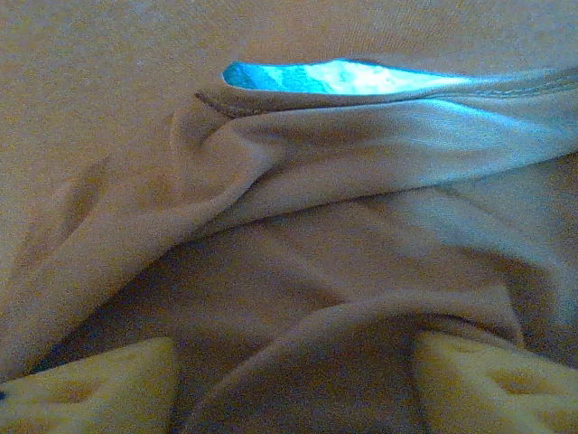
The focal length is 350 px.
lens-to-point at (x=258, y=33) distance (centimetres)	14.7
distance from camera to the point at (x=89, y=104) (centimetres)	13.8
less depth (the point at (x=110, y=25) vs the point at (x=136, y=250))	point at (x=136, y=250)
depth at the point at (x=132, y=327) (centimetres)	10.1
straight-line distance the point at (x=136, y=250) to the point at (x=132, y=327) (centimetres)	2.3
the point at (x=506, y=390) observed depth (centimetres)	6.9
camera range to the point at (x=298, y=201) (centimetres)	10.8
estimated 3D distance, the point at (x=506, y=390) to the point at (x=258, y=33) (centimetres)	14.7
